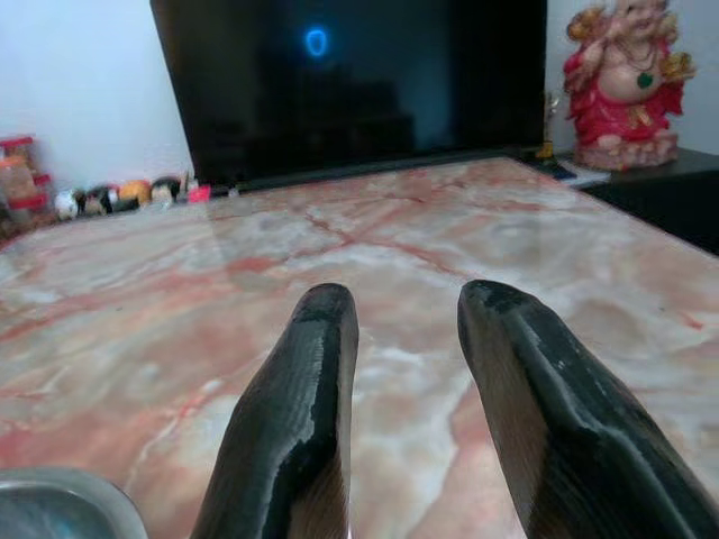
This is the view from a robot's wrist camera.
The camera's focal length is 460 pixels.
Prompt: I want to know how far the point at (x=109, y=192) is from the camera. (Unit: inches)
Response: 57.0

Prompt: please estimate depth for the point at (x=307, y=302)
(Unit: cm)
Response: 9.2

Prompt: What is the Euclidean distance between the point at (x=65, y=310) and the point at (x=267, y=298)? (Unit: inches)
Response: 8.6

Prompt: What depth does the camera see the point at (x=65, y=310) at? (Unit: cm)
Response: 45.6

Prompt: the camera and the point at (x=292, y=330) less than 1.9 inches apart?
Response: No

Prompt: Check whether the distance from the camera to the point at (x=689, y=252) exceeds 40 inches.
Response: No

